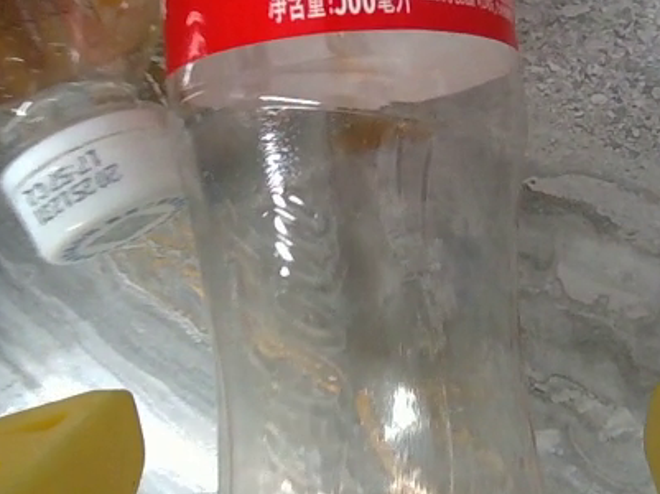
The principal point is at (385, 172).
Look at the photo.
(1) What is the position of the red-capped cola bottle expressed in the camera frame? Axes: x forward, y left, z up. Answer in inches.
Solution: [3.5, 0.2, 0.4]
